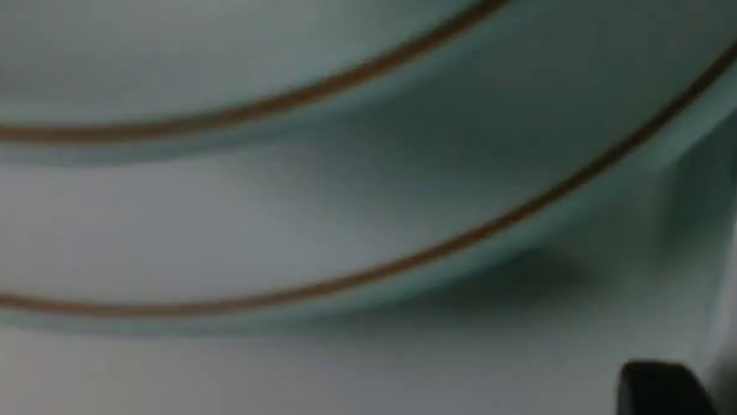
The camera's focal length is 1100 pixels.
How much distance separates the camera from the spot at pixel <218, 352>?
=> Roughly 5.9 inches.
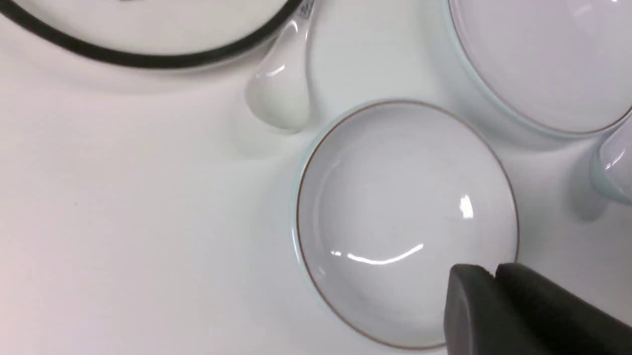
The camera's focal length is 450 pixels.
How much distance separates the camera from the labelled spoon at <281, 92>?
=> Roughly 10.3 inches.
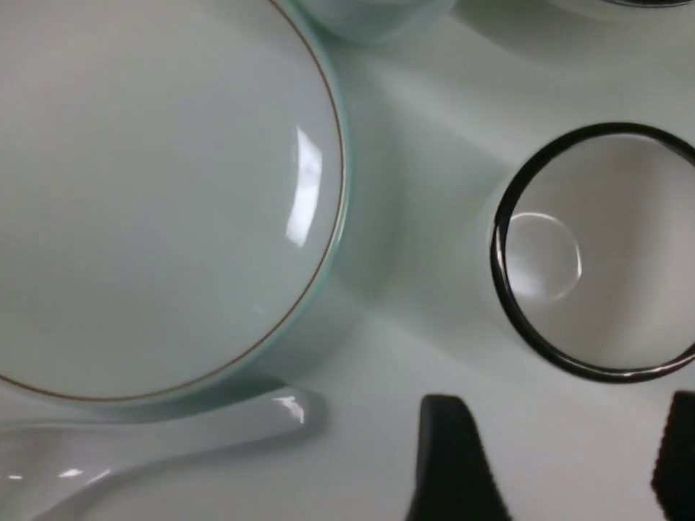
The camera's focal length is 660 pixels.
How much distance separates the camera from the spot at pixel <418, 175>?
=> Roughly 10.7 inches.
